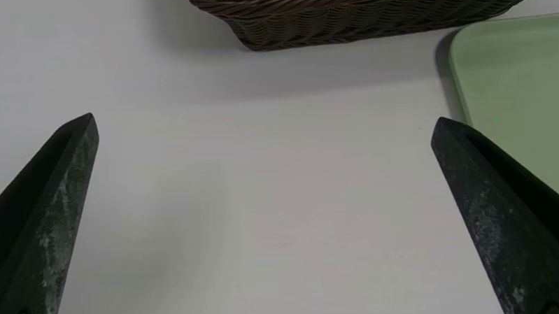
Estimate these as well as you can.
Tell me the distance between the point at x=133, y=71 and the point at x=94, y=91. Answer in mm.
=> 40mm
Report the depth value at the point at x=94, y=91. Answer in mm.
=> 390mm
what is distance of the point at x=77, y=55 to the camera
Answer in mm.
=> 408mm
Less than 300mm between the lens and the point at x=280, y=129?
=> no
